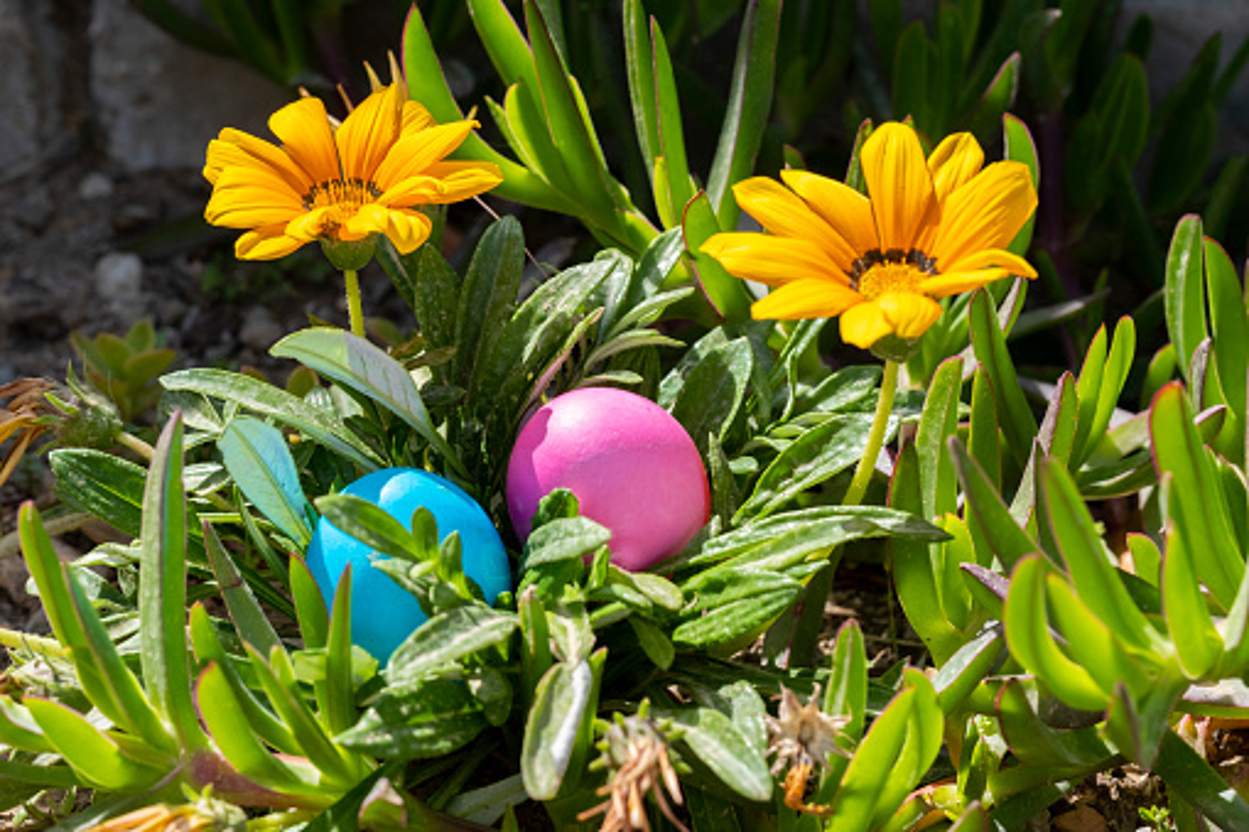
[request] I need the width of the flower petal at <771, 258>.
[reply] 11 mm
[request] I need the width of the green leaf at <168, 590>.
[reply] 10 mm
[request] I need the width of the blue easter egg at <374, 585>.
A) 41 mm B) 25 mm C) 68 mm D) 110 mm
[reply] A)
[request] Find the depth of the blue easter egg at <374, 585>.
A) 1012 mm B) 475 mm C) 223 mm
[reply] B)
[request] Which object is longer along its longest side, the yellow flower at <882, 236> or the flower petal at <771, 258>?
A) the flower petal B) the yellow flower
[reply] B)
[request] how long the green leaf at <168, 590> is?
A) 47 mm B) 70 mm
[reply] B)
